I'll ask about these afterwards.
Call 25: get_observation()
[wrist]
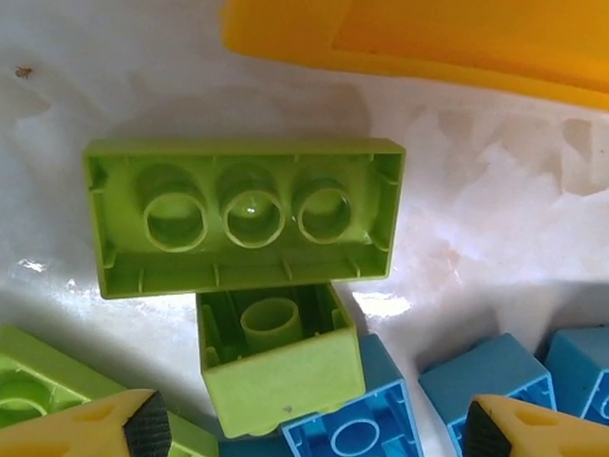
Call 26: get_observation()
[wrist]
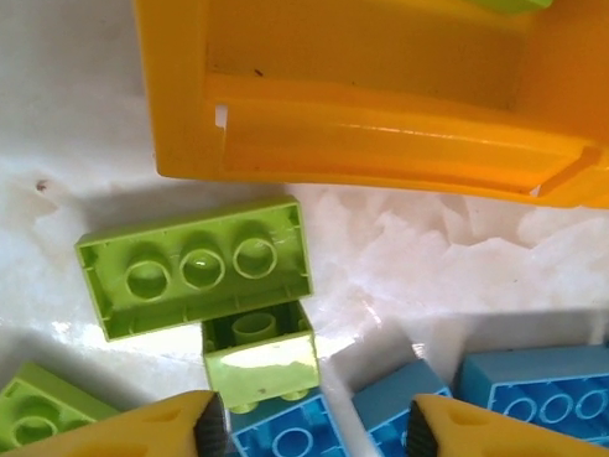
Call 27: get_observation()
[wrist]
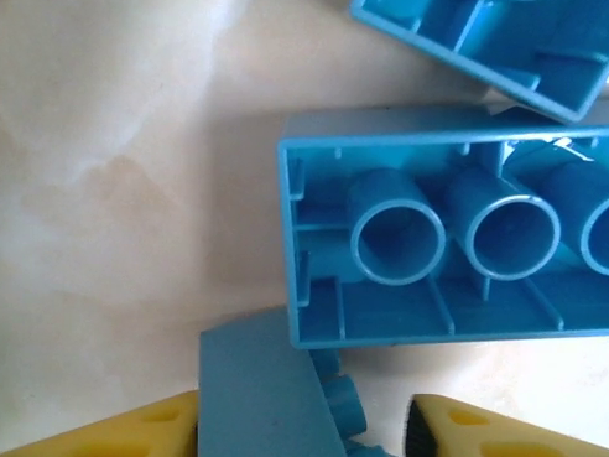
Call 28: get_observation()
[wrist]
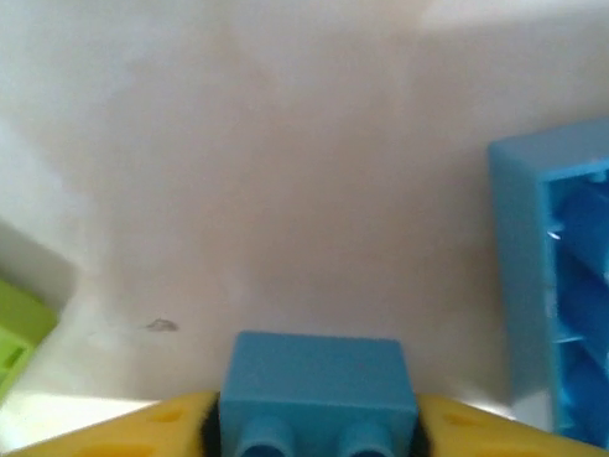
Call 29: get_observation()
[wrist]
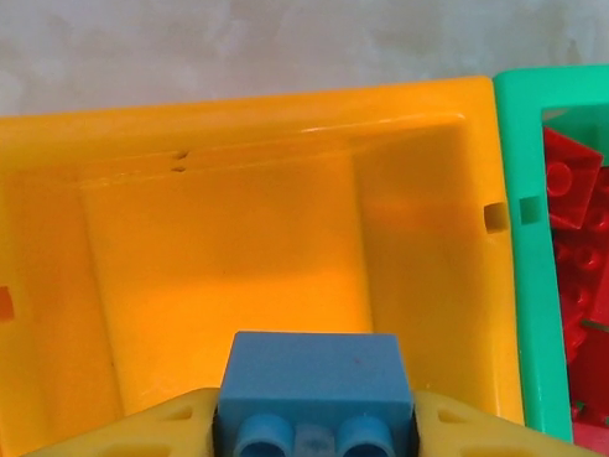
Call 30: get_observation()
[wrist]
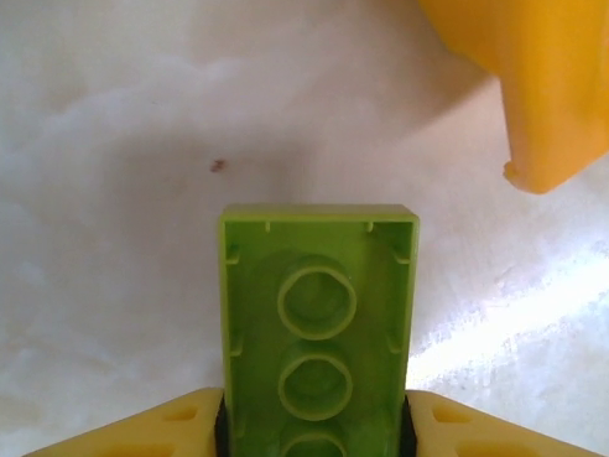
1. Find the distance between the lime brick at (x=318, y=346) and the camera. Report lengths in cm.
Approximately 8.3 centimetres
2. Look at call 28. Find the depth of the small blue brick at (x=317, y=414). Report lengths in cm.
Approximately 7.5 centimetres
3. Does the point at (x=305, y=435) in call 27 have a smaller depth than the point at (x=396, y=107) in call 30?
Yes
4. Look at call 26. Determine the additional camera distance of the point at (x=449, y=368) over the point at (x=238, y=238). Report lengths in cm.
Approximately 4.5 centimetres
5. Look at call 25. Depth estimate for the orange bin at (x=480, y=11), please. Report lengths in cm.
Approximately 6.9 centimetres
